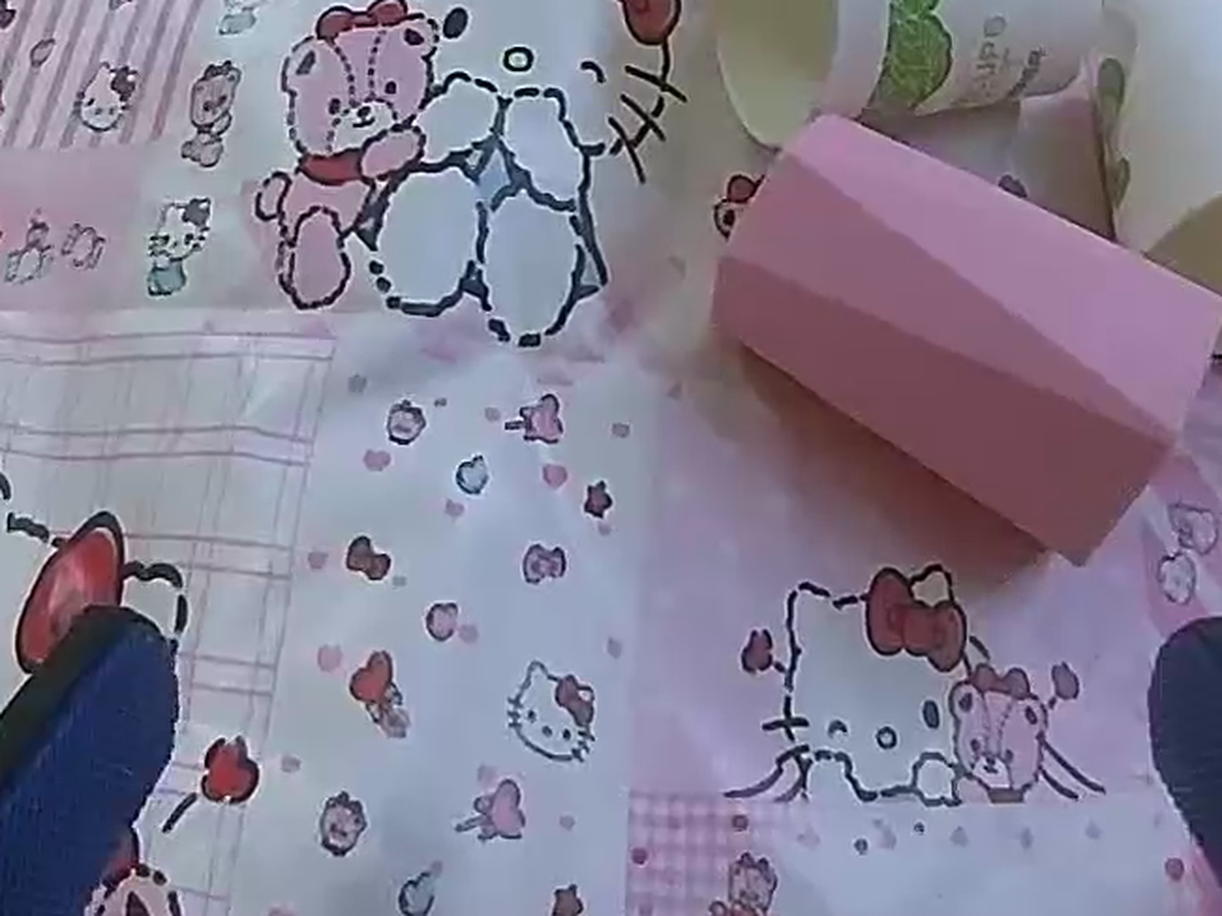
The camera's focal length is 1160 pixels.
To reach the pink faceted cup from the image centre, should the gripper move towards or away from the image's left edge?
away from

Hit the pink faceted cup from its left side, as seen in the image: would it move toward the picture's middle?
no

